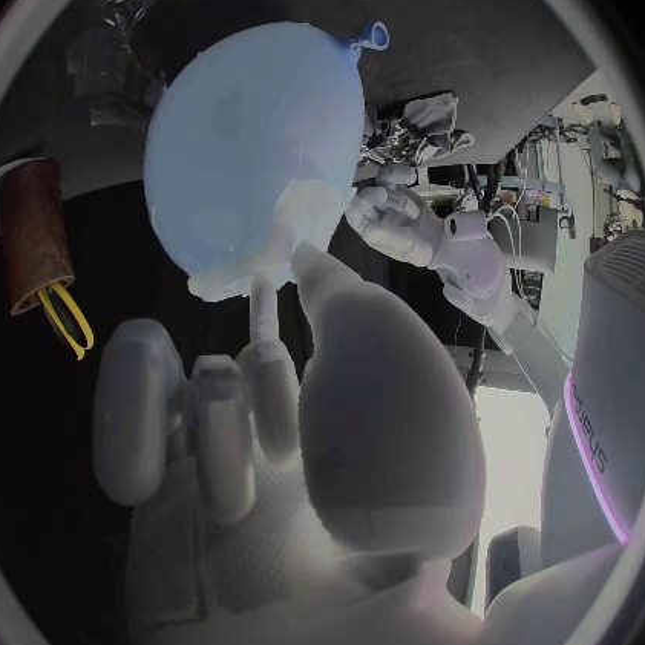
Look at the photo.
Which is the far one, the point at [196, 305] or the point at [469, 327]? Tell me briefly.
Looks like the point at [469, 327].
Which is the far one, the point at [350, 247] or the point at [463, 350]? Tell me briefly.
Looks like the point at [463, 350].
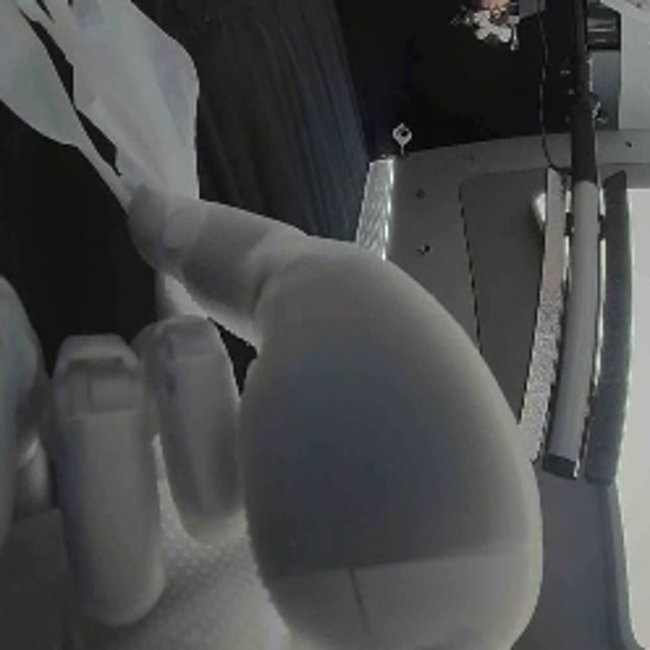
Which is the far one, the point at [415, 255] or the point at [515, 158]? Tell me briefly.
Looks like the point at [515, 158].
Which is the far one, the point at [242, 82] or the point at [496, 279]? Tell me briefly.
Looks like the point at [496, 279].
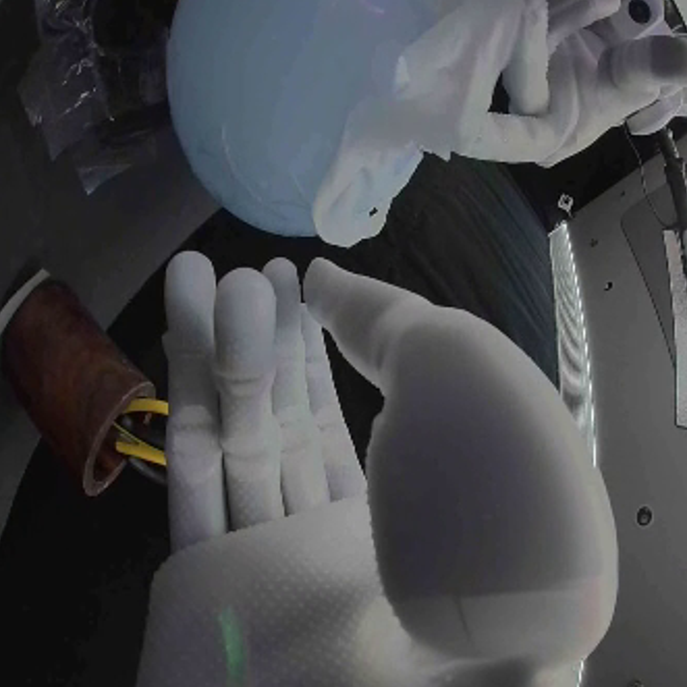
Which is the far one, the point at [260, 160] or the point at [538, 277]? Tell me briefly.
Looks like the point at [538, 277].
Which is the far one, the point at [418, 194] or the point at [490, 237]? Tell me briefly.
Looks like the point at [490, 237].
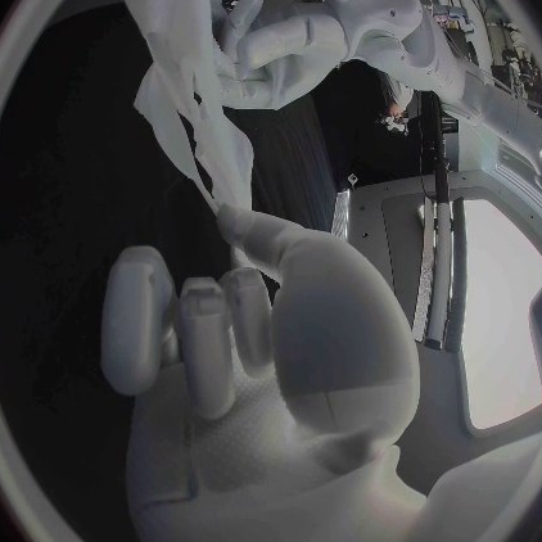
Which is the far one, the point at [154, 235] or the point at [348, 216]? Tell me briefly.
Looks like the point at [348, 216].
Which is the far one, the point at [405, 156] or the point at [317, 212]? Tell me briefly.
Looks like the point at [405, 156].
